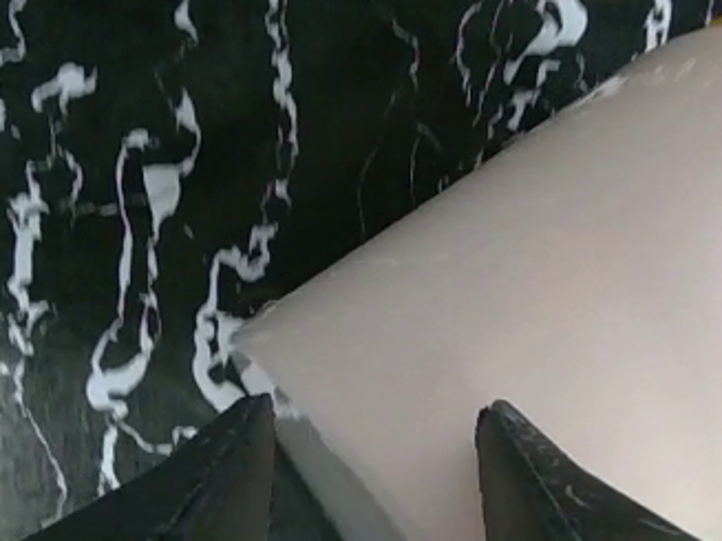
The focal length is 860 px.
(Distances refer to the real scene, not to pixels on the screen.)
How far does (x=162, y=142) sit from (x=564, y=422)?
0.705 feet

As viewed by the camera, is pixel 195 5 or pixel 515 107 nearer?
pixel 195 5

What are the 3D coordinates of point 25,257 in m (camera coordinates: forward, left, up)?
(0.309, 0.119, 0.004)

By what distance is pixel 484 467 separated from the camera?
143 millimetres

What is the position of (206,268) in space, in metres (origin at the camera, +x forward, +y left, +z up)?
(0.333, 0.059, 0.000)

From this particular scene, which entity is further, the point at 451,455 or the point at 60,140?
the point at 60,140

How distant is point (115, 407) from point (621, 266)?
22.1 cm

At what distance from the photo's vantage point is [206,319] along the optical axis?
336 millimetres

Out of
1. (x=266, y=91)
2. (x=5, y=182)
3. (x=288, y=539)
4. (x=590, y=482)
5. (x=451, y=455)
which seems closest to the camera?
(x=590, y=482)

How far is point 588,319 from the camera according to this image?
162 millimetres

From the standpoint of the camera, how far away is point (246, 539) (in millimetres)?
125

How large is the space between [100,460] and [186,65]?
5.99 inches

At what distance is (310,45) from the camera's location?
1.107 ft

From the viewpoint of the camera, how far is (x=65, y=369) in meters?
0.319

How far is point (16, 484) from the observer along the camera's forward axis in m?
0.318

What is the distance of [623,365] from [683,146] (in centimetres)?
5.7

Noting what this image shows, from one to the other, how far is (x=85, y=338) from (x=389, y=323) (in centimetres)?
18.0

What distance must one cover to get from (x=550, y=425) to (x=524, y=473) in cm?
4.5

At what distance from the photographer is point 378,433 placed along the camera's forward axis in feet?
0.526

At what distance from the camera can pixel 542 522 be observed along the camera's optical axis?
95 mm

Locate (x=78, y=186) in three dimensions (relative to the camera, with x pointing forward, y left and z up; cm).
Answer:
(31.3, 10.1, 3.0)

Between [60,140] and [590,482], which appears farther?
[60,140]

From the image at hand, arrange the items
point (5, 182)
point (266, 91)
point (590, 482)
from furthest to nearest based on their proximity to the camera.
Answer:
point (266, 91) → point (5, 182) → point (590, 482)
